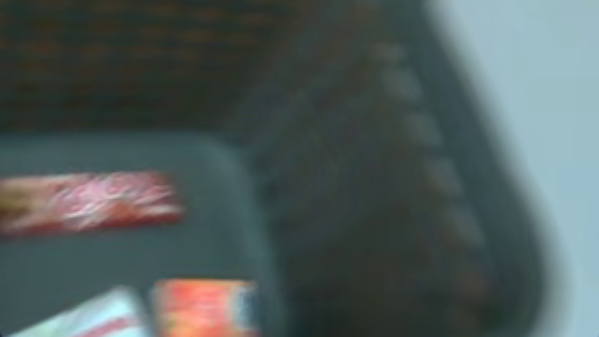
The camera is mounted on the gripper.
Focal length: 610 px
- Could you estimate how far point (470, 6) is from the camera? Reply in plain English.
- It's roughly 28.4 in from the lens.
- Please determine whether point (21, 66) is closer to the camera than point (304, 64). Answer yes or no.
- Yes.
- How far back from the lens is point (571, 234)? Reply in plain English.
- Point (571, 234) sits about 24.9 in away.
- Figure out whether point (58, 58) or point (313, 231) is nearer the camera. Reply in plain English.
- Point (58, 58).
